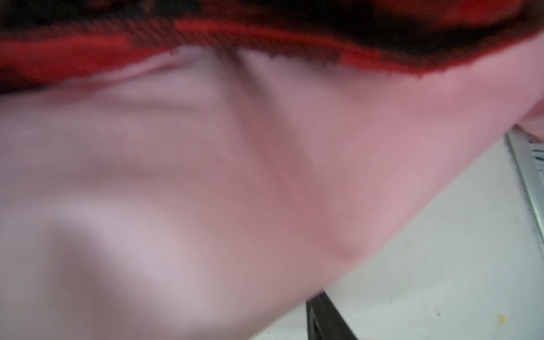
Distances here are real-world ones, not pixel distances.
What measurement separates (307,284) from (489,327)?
0.340 feet

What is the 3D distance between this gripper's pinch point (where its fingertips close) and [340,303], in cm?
4.8

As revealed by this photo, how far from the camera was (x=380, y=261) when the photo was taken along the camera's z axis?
0.362 ft

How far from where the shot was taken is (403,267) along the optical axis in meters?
0.11

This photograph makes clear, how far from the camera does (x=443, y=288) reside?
0.358ft

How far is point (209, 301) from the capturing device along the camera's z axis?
0.10m

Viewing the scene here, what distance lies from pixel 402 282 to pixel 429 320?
0.95 inches

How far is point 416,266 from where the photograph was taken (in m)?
0.11

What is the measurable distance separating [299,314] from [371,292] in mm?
43

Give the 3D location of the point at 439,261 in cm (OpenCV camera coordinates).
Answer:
(10.0, 4.5, 11.0)

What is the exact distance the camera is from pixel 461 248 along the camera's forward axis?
11.0 centimetres

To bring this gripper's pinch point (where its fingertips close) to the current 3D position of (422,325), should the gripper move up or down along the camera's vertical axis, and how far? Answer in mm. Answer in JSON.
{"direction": "down", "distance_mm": 28}

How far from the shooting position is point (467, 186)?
0.11 m

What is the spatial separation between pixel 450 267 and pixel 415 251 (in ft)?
0.07

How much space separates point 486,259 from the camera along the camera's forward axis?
0.11 m

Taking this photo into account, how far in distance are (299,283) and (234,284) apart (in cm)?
4.1

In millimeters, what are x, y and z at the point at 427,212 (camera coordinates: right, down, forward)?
(94, 19, 111)

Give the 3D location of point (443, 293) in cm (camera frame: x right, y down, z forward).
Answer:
(10.2, 6.2, 10.9)

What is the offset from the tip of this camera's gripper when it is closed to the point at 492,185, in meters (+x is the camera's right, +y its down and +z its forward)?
(0.133, -0.047, 0.017)

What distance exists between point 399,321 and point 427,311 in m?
0.02

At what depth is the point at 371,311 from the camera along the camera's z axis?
109 millimetres
